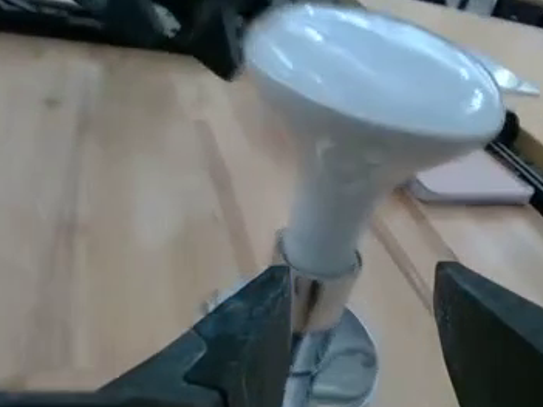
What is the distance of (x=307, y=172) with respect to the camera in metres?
0.182

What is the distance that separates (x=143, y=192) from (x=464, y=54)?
0.250 metres

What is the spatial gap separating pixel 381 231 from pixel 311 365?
17.1 centimetres

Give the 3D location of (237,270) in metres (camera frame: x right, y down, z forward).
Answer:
(-0.021, 0.042, 0.323)

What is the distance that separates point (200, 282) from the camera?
0.307 m

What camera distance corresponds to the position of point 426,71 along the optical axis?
0.165 metres

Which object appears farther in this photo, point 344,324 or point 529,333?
point 344,324

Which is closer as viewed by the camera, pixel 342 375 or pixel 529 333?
pixel 529 333

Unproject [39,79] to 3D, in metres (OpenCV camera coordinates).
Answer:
(-0.209, -0.112, 0.480)

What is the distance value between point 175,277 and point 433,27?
0.840m

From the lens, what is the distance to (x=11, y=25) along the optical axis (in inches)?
21.55

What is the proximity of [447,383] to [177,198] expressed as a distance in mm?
219

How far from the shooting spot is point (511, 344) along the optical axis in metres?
0.068

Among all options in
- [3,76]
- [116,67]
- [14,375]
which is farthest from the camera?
[116,67]

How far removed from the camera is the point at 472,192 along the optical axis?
44.9 centimetres

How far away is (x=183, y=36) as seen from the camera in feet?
1.108

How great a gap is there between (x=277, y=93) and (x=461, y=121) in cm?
5.7

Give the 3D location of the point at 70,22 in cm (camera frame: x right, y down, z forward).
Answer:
(-21.2, -19.2, 56.0)

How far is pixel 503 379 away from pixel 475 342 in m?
0.010

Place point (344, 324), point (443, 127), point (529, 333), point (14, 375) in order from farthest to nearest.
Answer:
point (344, 324) → point (14, 375) → point (443, 127) → point (529, 333)

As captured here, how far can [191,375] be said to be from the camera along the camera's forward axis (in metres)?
0.065

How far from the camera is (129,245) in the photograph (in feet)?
1.053
